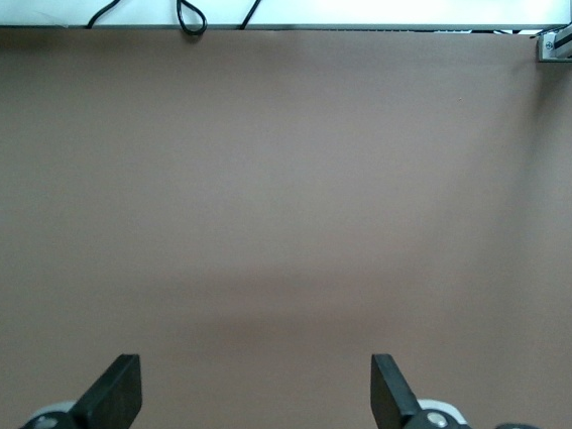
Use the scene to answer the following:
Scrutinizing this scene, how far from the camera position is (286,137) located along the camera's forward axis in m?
0.584

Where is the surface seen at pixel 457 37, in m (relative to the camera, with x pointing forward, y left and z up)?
(0.600, -0.264, 0.272)

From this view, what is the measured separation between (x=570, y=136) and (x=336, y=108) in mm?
371

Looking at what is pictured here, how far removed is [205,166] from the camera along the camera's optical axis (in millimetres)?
578

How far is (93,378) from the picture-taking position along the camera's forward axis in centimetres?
56.9

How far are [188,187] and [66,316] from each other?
0.261 m

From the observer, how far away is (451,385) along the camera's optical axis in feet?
1.969

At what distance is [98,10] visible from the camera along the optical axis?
0.569 meters

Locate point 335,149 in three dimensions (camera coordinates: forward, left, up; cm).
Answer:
(58.9, -7.4, 9.7)

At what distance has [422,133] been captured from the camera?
0.596 meters

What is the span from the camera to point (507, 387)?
606mm

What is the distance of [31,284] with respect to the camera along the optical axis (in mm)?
564

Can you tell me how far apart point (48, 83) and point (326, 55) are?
16.21 inches

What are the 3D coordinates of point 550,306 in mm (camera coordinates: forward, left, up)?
(609, -412, -143)

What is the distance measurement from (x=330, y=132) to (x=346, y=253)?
0.602 ft

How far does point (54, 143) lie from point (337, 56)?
43.8cm

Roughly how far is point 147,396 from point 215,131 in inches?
15.92

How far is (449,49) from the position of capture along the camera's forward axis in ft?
1.965
